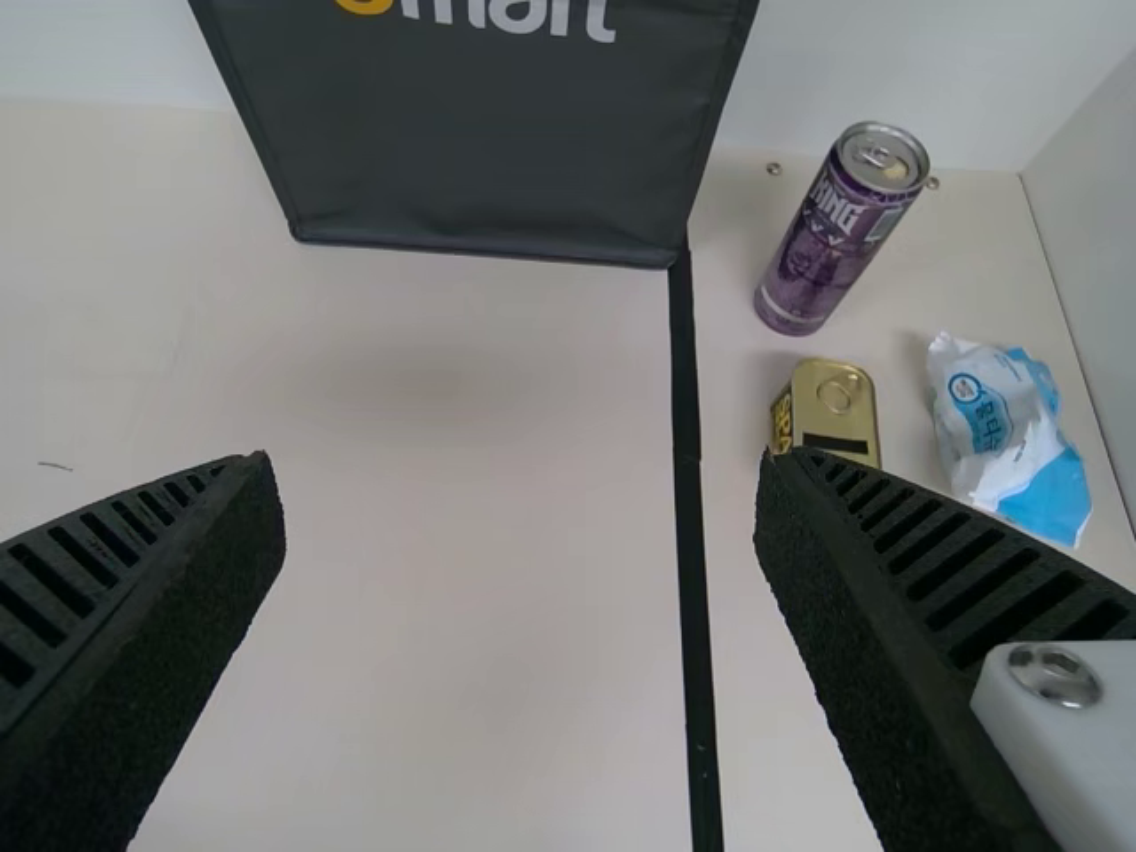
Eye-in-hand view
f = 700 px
Give me a length estimate for the purple can. -> 16 cm
Give your best guess for how wide the purple can is. -> 5 cm
Camera-to-small tin range? -> 45 cm
